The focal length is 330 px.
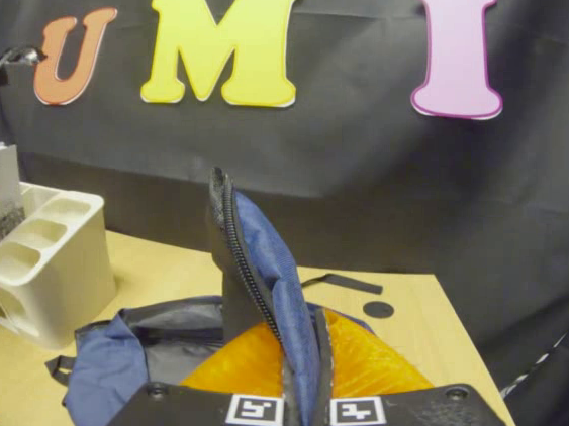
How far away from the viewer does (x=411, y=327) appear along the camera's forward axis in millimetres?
484

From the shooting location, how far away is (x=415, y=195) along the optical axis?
571 millimetres

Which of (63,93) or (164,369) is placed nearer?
(164,369)

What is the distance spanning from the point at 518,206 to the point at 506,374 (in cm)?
50.0

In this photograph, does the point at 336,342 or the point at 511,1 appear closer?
the point at 336,342

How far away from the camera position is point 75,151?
723mm

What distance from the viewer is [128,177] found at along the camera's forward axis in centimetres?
69.3

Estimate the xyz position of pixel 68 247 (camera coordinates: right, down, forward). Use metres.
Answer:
(-0.289, 0.058, 0.373)

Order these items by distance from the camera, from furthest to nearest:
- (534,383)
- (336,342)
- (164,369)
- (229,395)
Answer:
(534,383) > (164,369) > (336,342) > (229,395)

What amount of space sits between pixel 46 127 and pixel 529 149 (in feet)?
3.80

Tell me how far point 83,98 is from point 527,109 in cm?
98.9

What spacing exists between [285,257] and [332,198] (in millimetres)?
472

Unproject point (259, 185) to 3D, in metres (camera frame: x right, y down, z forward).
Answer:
(-0.047, -0.060, 0.624)

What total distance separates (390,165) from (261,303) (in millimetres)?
492

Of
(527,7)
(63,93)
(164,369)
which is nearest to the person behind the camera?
(164,369)

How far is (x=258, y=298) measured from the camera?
0.418ft

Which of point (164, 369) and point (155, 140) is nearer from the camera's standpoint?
point (164, 369)

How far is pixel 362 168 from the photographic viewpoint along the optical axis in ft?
1.87

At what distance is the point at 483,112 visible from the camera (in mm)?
468

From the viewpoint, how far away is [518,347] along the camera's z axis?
569 mm

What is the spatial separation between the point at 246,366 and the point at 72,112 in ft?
2.90

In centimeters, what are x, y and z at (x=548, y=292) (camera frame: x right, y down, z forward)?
(54.7, 20.4, 51.6)

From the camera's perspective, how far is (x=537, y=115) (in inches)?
17.72
